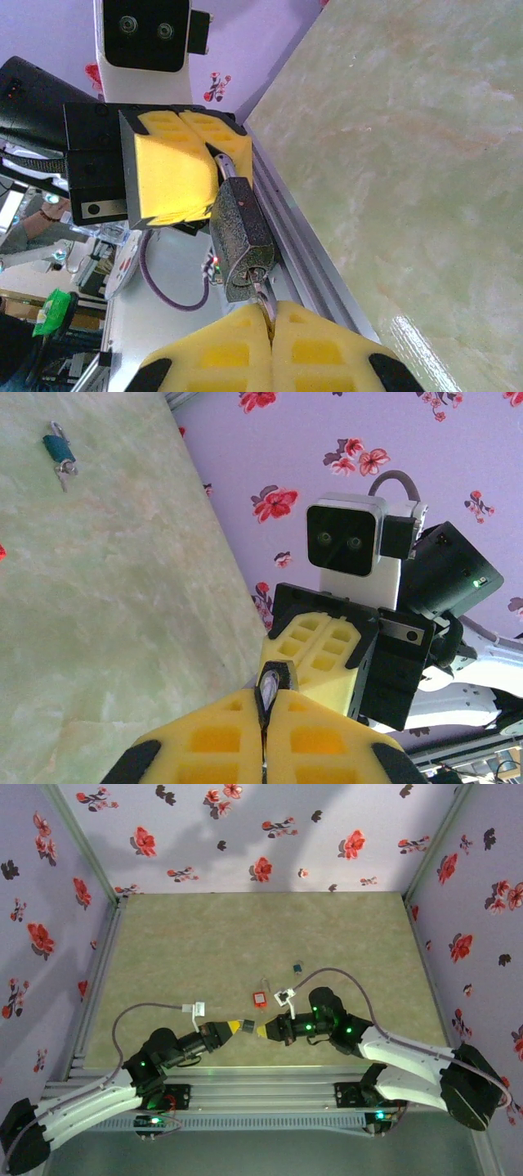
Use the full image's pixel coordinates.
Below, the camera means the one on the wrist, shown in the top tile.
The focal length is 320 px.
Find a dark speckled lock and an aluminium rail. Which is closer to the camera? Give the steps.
Dark speckled lock: pixel (241, 230), depth ≈ 9.3 cm
Aluminium rail: pixel (298, 246), depth ≈ 35.9 cm
Depths: 9.3 < 35.9
Closer: dark speckled lock
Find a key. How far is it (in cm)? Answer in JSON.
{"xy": [263, 296], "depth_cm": 9.0}
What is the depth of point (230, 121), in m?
0.166
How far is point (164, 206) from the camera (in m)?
0.126
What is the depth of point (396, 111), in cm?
31.4
